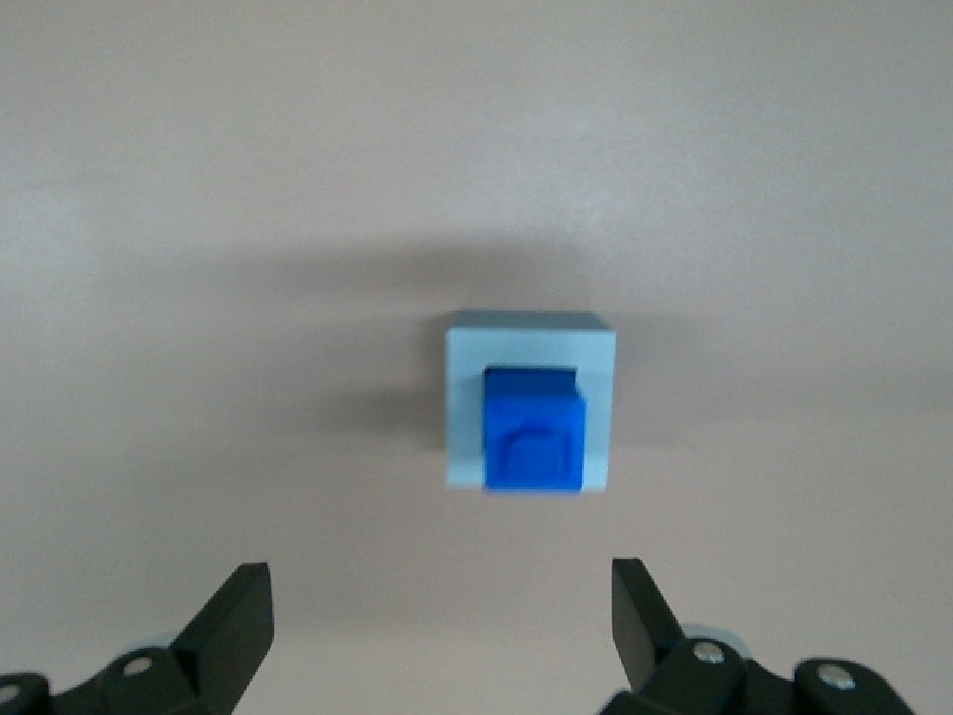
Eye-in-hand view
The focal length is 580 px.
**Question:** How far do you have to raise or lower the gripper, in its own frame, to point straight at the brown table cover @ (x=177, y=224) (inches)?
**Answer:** up: 4.4

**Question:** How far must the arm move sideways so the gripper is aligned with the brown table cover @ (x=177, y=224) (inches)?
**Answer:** left: 7.7

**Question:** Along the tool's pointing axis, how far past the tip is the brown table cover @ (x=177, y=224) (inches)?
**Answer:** 9.5

